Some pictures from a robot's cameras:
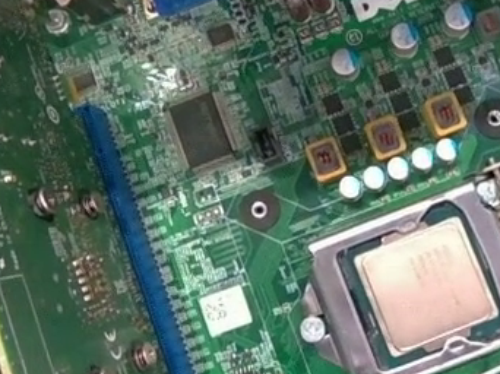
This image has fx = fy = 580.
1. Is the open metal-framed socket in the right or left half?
right
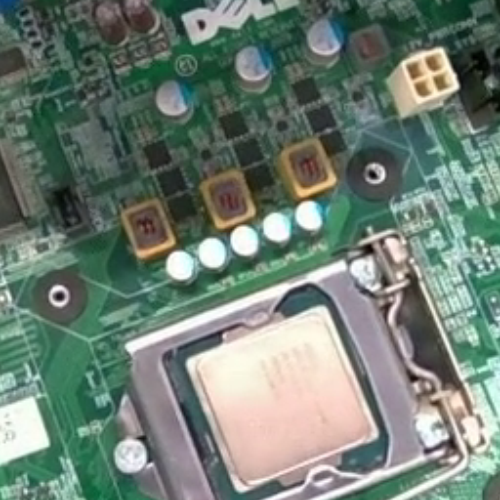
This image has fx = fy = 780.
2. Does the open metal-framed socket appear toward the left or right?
left
